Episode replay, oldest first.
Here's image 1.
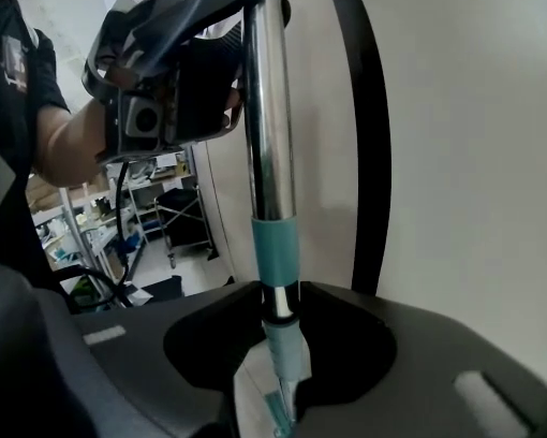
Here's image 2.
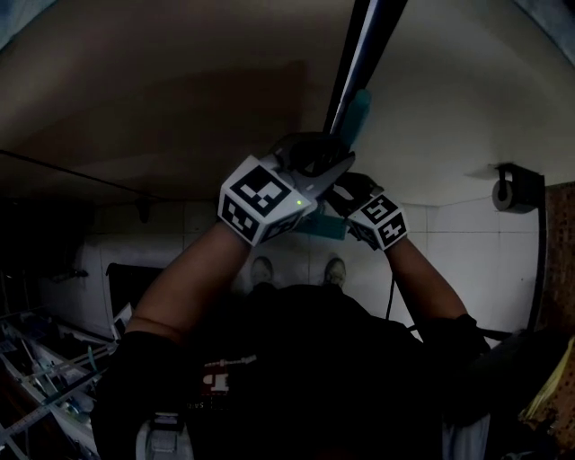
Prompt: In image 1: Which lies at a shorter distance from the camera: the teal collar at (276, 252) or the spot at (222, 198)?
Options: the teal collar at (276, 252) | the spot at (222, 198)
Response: the teal collar at (276, 252)

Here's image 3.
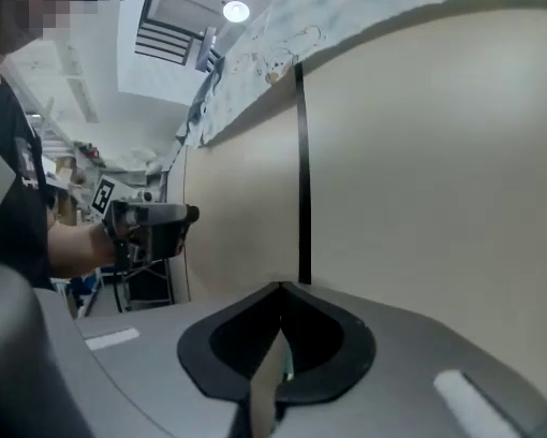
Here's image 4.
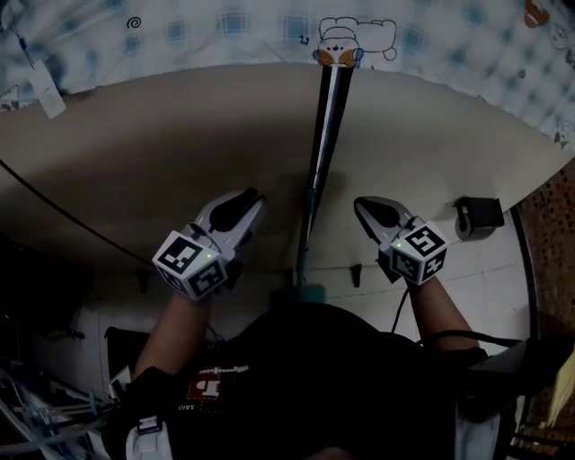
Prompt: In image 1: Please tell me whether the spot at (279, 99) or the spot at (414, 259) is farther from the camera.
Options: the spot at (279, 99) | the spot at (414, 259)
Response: the spot at (414, 259)

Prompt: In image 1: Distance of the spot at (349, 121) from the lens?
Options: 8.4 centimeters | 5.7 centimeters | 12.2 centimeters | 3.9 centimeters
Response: 12.2 centimeters

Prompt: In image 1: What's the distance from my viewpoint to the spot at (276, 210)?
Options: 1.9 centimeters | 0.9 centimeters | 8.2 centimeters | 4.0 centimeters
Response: 8.2 centimeters

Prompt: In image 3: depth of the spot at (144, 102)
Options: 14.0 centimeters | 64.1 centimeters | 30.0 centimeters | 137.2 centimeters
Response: 137.2 centimeters

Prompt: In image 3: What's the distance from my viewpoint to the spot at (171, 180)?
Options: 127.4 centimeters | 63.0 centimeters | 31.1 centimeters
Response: 127.4 centimeters

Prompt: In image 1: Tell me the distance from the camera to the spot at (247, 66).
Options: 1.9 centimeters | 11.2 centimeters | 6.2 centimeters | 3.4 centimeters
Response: 6.2 centimeters

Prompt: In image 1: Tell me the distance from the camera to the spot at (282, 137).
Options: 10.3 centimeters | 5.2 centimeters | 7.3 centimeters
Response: 7.3 centimeters

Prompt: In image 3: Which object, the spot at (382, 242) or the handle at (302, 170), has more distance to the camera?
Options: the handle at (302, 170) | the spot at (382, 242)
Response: the handle at (302, 170)

